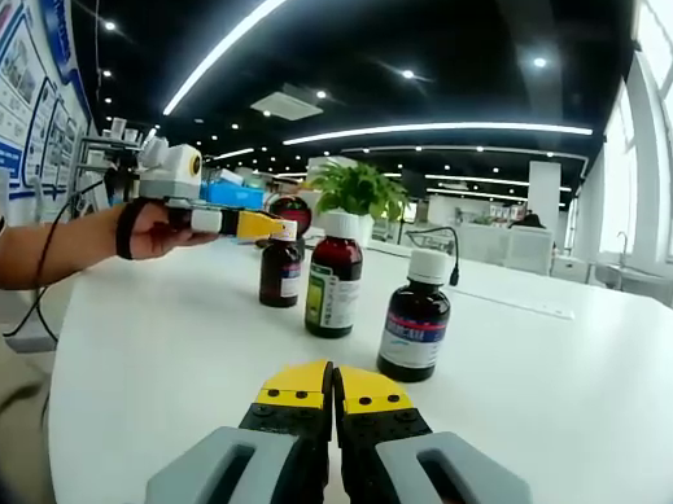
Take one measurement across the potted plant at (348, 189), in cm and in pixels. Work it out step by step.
Real size ≈ 29.5 cm
Edge pixels: (321, 168), (383, 217)
Apparent size = sqrt((383 - 321)^2 + (217 - 168)^2) = 79 px
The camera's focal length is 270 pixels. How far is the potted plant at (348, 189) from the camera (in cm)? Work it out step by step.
Distance from the camera = focal length * real size / apparent size = 270 * 29.5 / 79 = 100.8 cm
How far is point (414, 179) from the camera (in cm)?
507.6
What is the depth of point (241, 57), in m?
2.939
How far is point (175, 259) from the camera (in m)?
0.444
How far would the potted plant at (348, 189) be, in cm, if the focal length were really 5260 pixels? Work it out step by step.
Distance from the camera = focal length * real size / apparent size = 5260 * 29.5 / 79 = 1964.2 cm
